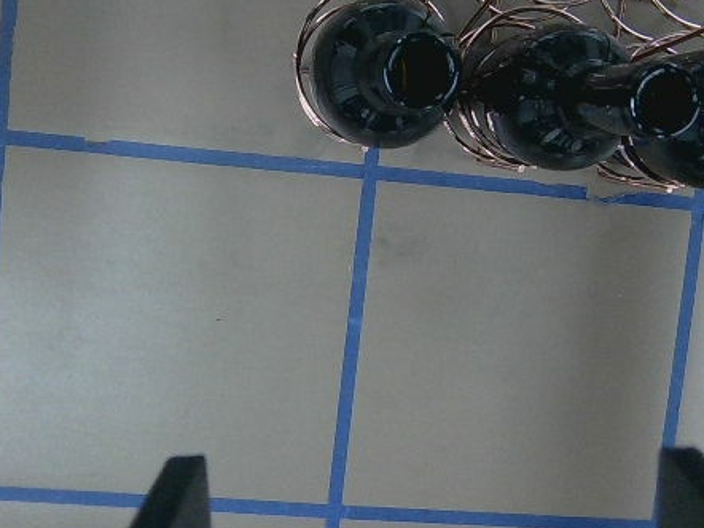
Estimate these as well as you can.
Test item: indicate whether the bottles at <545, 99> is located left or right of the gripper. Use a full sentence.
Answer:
To bring the tool in line with the bottles at <545, 99>, nudge it right.
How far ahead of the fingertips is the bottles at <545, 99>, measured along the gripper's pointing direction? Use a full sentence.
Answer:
Counting only the direction the gripper points, the bottles at <545, 99> is ahead of the jaw tips by 0.185 m.
